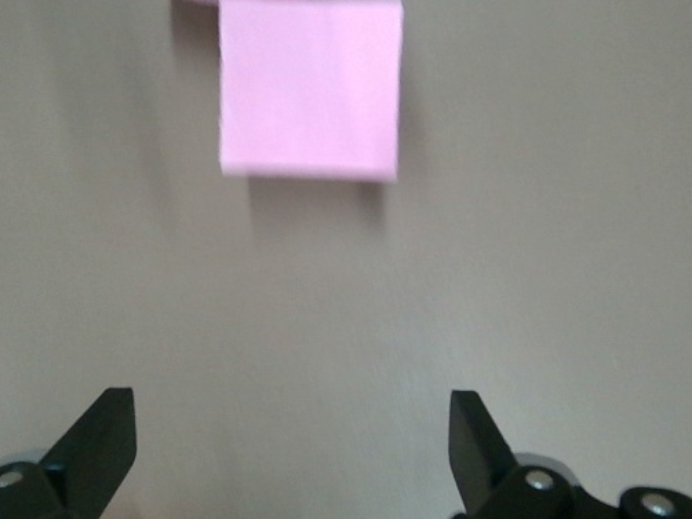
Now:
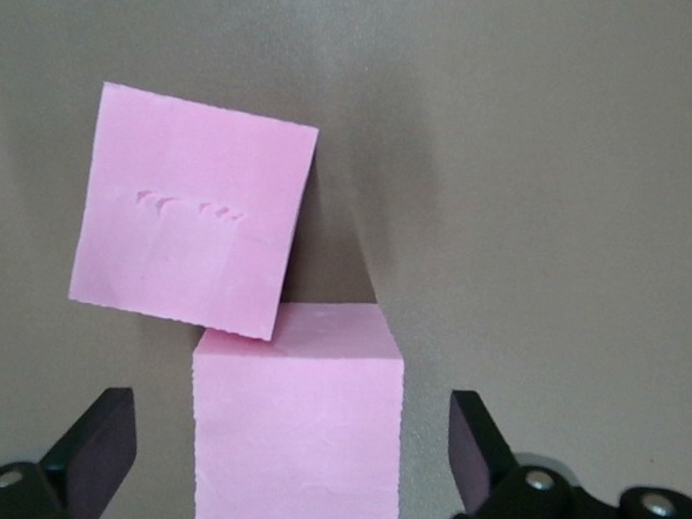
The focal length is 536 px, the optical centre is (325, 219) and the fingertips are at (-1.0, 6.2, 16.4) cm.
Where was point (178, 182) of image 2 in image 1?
out of view
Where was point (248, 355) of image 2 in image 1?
[269, 3]
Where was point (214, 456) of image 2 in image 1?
[237, 92]
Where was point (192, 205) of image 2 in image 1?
out of view
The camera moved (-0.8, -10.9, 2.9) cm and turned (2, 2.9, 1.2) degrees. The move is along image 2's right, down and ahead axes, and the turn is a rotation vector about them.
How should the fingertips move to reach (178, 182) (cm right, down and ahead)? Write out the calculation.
In image 1: out of view, so can't triangulate
Depth ≈ 14.9 cm
Right of the camera = (x - centre x) · depth / focal length = (178 - 325) · 14.9 / 536 = -4.1 cm
Down from the camera = (y - centre y) · depth / focal length = (182 - 219) · 14.9 / 536 = -1.0 cm
Offset = (right, down, depth) - fingertips = (-4.1, -1.0, 14.9) - (-1.0, 6.2, 16.4) = (-3.1, -7.2, -1.5) cm
Is that point where the fingertips would close? no
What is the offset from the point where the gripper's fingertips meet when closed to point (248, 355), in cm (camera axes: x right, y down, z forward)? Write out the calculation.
In image 1: (269, 3)
Lens distortion: small
Without the rotation = (269, 3) rotated by (-2, -2.9, -1.2) degrees = (238, 25)
Disparity in y = 25 - 355 = -330 px
Pixels from centre = 25 - 219 = -194 px
Depth = (focal length · move down - pixels from centre · move ahead) / disparity = (536 · (-10.9) - (-194) · 2.9) / (-330) = (-5842.4 - (-562.6)) / (-330) = -5279.8 / (-330) = 16.0 cm
Right of the camera = (x - centre x) · depth / focal length = (248 - 325) · 16.0 / 536 = -2.3 cm
Down from the camera = (y - centre y) · depth / focal length = (355 - 219) · 16.0 / 536 = 4.1 cm
Offset = (right, down, depth) - fingertips = (-2.3, 4.1, 16.0) - (-1.0, 6.2, 16.4) = (-1.3, -2.1, -0.4) cm
Is that point where the fingertips would close? no
